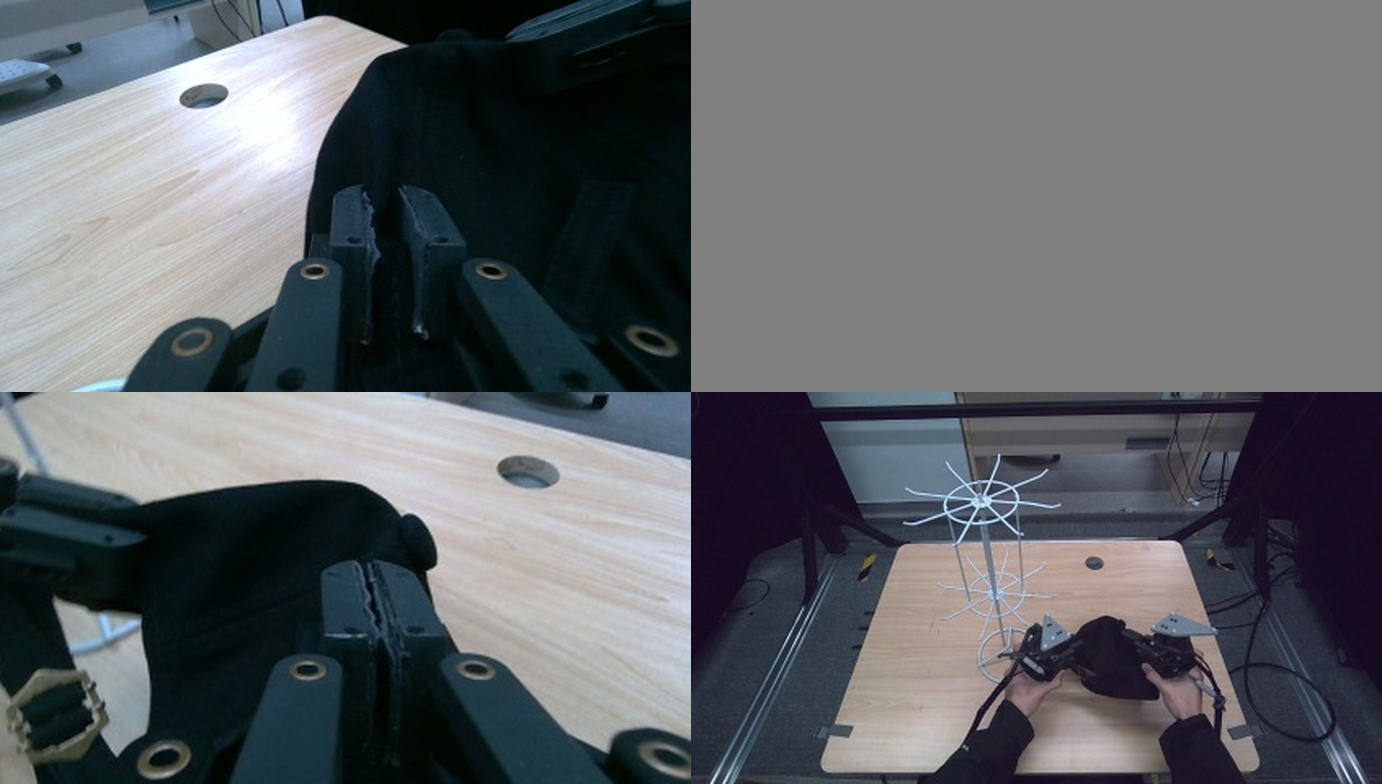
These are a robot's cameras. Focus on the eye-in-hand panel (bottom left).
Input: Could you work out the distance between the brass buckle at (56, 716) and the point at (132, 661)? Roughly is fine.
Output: About 12 centimetres
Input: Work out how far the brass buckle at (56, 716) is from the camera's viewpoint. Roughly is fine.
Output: About 13 centimetres
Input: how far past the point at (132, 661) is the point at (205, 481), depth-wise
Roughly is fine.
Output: About 12 centimetres
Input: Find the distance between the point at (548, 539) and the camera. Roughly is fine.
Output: About 32 centimetres
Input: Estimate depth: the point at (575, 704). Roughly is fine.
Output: About 23 centimetres
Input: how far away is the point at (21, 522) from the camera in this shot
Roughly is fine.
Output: About 12 centimetres
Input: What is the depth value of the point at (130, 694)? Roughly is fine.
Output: About 24 centimetres
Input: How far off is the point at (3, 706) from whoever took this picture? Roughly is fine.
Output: About 23 centimetres
